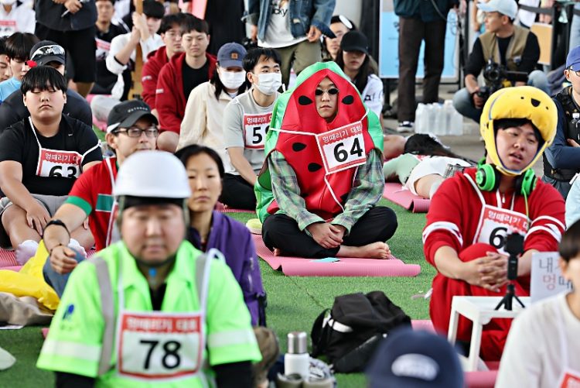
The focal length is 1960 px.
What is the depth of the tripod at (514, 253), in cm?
674.0
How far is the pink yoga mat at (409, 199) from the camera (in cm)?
1350.4
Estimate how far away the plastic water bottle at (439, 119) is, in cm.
1961.4
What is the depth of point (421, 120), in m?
19.373
